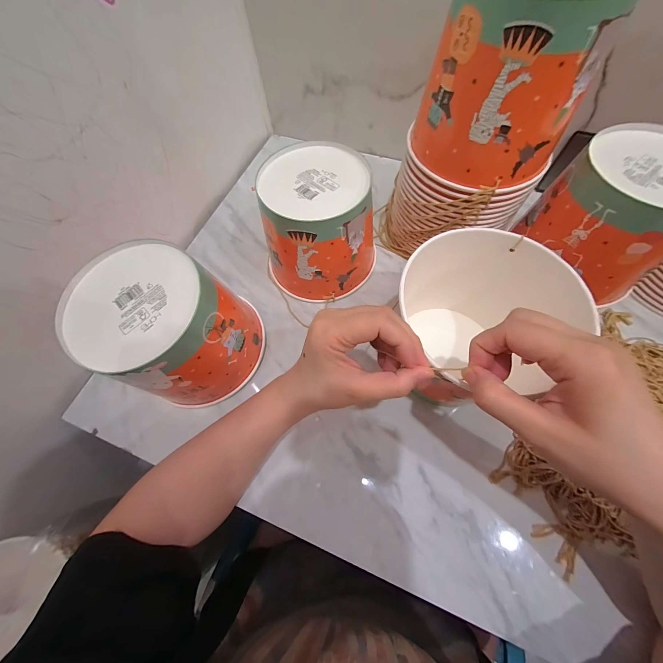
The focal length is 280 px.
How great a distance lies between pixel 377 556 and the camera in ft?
0.935

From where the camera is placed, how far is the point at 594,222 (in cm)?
27.8

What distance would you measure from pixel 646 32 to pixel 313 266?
17.44 inches

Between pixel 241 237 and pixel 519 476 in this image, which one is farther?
pixel 241 237

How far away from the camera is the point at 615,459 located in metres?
0.141

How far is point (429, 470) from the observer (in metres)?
0.310

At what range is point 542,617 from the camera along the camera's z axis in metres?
0.257

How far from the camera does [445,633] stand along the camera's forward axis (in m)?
0.305

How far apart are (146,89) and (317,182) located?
8.93 inches

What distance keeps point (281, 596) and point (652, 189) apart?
1.930 ft

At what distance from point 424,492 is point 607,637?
0.186 meters

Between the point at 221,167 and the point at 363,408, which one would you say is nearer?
the point at 363,408

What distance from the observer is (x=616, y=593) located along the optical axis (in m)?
0.262

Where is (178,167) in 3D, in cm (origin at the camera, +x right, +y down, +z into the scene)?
(-21.8, -23.5, 39.8)

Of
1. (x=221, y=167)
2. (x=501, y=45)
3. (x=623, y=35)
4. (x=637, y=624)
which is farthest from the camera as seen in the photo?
(x=221, y=167)

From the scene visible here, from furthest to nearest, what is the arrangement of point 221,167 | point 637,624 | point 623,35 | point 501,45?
1. point 221,167
2. point 623,35
3. point 637,624
4. point 501,45

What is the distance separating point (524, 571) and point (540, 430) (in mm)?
220

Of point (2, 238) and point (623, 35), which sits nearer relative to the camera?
point (2, 238)

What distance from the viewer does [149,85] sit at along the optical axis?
32.6 centimetres

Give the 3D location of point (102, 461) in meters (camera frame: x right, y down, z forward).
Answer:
(-0.353, 0.200, 0.428)

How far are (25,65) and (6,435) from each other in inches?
14.53

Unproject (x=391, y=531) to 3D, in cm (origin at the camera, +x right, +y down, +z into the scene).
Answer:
(6.3, 20.9, 29.1)

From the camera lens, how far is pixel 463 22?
0.727 ft
